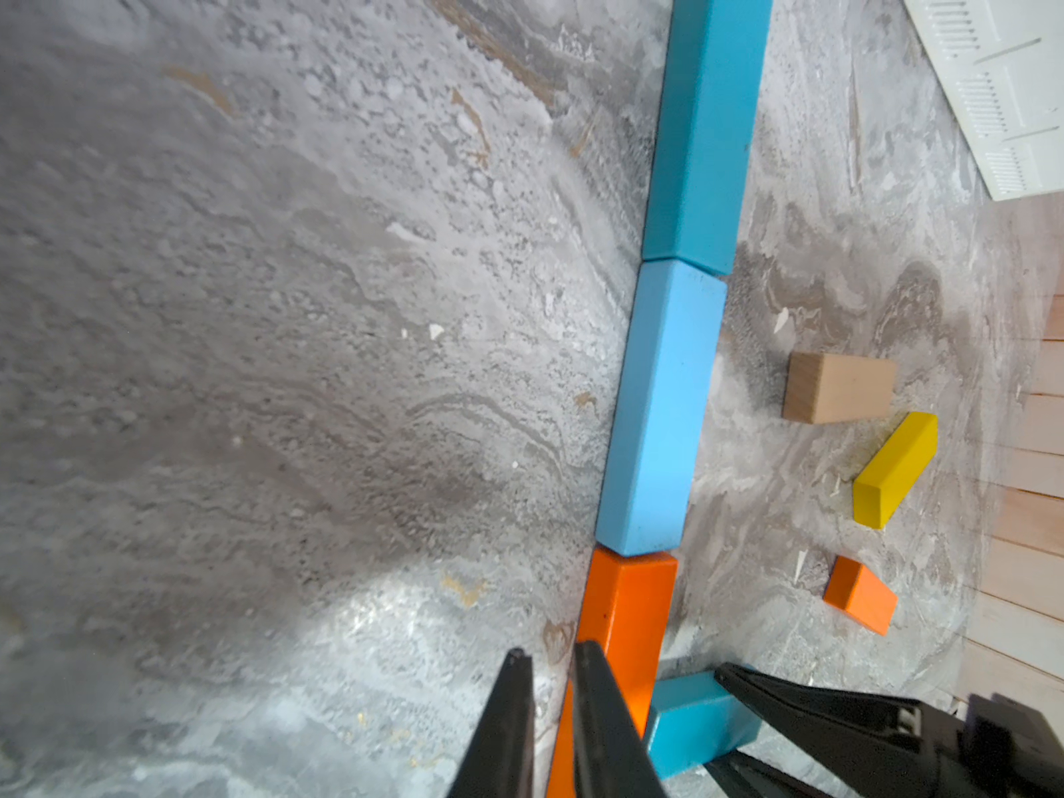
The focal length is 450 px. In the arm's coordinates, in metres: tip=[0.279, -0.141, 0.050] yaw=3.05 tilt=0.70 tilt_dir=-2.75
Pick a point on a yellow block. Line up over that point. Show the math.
Yellow block: at (896, 470)
Spot straight below the gripper: (474, 582)
Error right in the picture ≈ 0.272 m
Error up in the picture ≈ -0.015 m (as if seen from straight overhead; perspective puts the point's pixel above the landing spot)
Picture right, in the arm's axes = (cos(yaw), sin(yaw)) = (cos(3.05), sin(3.05)) = (-0.996, 0.091)
Picture up, in the arm's axes = (-sin(yaw), cos(yaw)) = (-0.091, -0.996)
Move = error right · picture right + error up · picture up = 0.272 · (-0.996, 0.091) + (-0.015) · (-0.091, -0.996) = (-0.270, 0.040) m
Goal = tip + move = (0.279, -0.141) + (-0.270, 0.040) = (0.009, -0.101) m
Length of the move = √((-0.270)² + 0.040²) = 0.273 m
Lined up before moving (within 0.02 m)? 0.273 ≥ 0.02, so no
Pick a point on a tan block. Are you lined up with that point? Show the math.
Tan block: at (839, 387)
Spot straight below the gripper: (474, 582)
Error right in the picture ≈ 0.177 m
Error up in the picture ≈ 0.039 m
Picture right, in the arm's axes = (cos(yaw), sin(yaw)) = (cos(3.05), sin(3.05)) = (-0.996, 0.091)
Picture up, in the arm's axes = (-sin(yaw), cos(yaw)) = (-0.091, -0.996)
Move = error right · picture right + error up · picture up = 0.177 · (-0.996, 0.091) + 0.039 · (-0.091, -0.996) = (-0.180, -0.023) m
Goal = tip + move = (0.279, -0.141) + (-0.180, -0.023) = (0.099, -0.164) m
Length of the move = √((-0.180)² + (-0.023)²) = 0.181 m
Lined up (within 0.02 m)? 0.181 ≥ 0.02, so no
